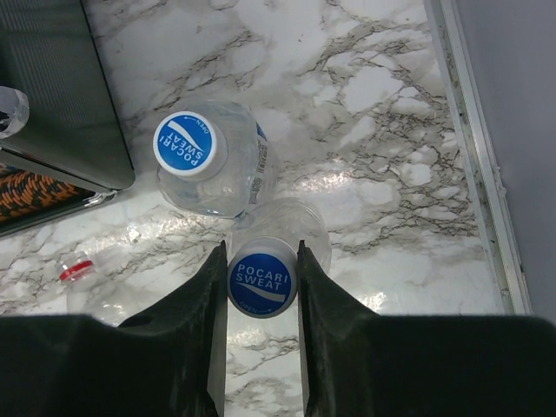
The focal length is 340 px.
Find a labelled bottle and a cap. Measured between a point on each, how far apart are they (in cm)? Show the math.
Labelled bottle: pixel (93, 294), depth ≈ 36.3 cm
Cap: pixel (261, 271), depth ≈ 13.2 cm
Difference across the image ≈ 20.5 cm
Depth difference = 36.3 − 13.2 = 23.1 cm
Distance = √(difference across the image² + depth difference²) = √(20.5² + 23.1²) = 30.9 cm
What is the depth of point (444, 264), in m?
0.334
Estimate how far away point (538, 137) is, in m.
0.290
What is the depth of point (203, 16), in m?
0.348
